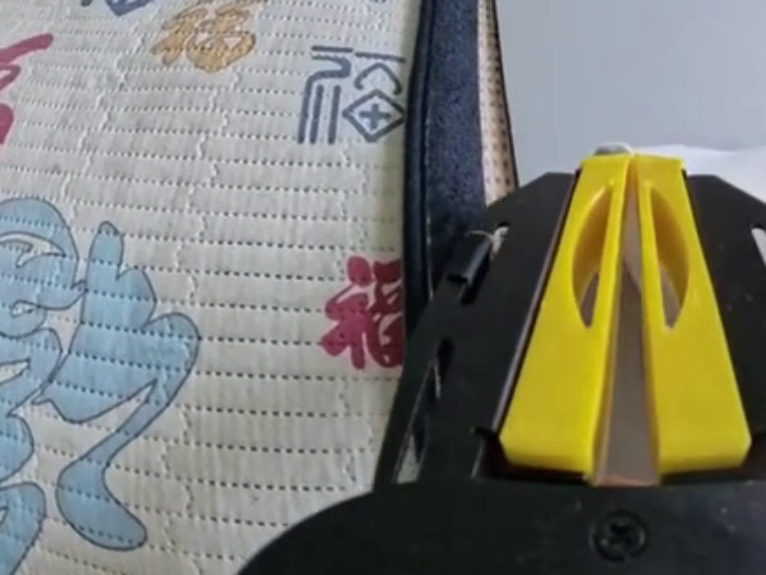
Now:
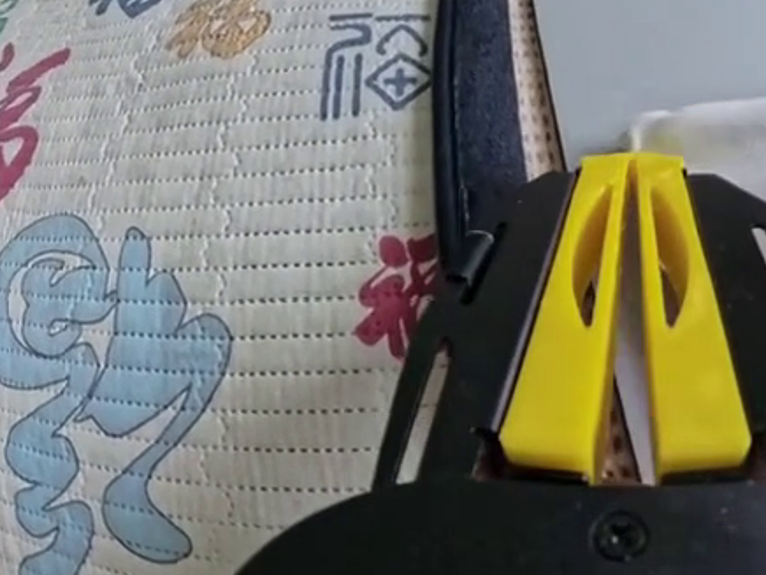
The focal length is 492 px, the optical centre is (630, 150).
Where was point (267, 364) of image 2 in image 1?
[234, 366]
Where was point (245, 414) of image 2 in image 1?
[209, 411]
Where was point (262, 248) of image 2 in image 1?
[235, 257]
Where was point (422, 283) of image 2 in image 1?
[385, 303]
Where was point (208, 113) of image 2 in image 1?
[189, 122]
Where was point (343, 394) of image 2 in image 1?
[306, 399]
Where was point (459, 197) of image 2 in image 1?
[425, 228]
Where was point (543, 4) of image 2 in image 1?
[510, 60]
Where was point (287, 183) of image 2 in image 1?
[262, 198]
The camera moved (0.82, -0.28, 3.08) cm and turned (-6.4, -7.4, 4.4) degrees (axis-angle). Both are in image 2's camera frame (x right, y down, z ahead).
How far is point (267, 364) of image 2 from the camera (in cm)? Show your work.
Match in image 1: (234, 366)
Lens distortion: too large to triangulate
Depth ≈ 16.1 cm
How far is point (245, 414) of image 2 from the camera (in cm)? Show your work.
Match in image 1: (209, 411)
Lens distortion: too large to triangulate
Depth ≈ 14.7 cm
